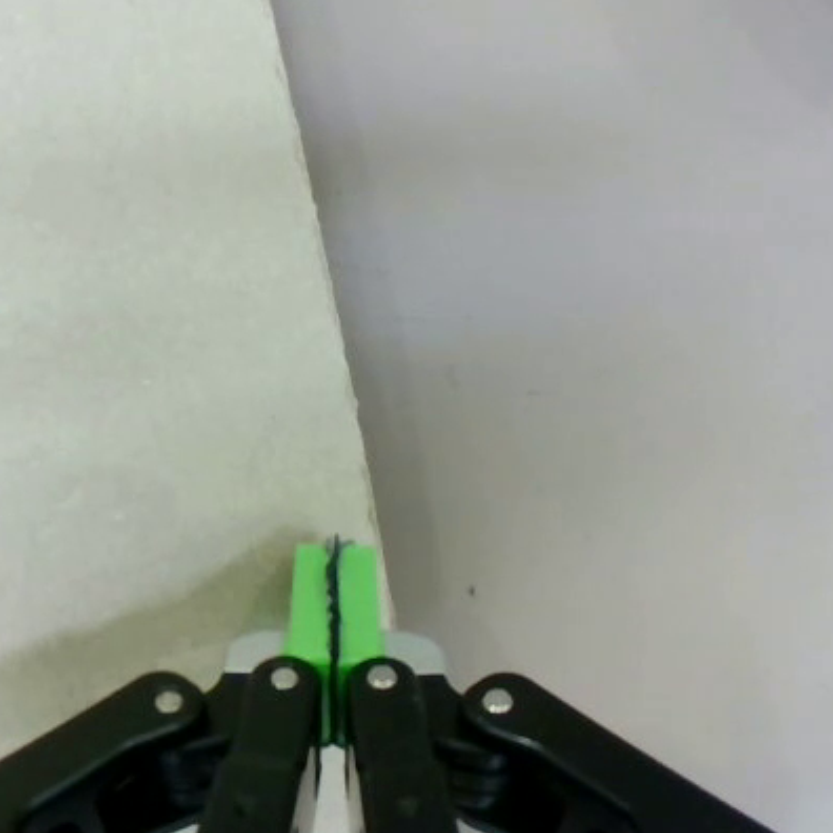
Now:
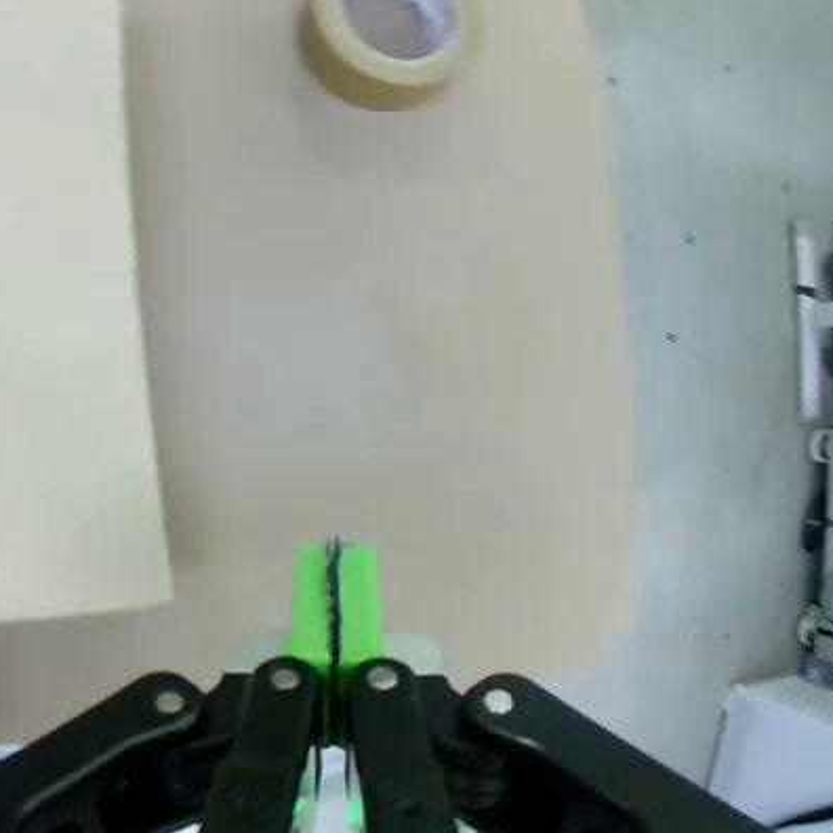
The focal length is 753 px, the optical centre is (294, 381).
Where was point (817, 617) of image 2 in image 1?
out of view
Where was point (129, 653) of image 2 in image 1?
out of view
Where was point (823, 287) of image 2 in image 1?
out of view
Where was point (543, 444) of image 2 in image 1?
out of view
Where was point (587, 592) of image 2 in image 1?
out of view
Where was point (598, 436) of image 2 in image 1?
out of view
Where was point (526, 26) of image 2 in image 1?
out of view
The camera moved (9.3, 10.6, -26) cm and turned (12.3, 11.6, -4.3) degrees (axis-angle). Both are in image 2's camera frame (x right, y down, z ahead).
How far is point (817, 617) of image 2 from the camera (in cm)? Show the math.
Same point in image 1: out of view, so can't triangulate
Depth ≈ 154.6 cm
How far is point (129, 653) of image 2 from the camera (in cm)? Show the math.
Same point in image 1: out of view, so can't triangulate
Depth ≈ 44.6 cm
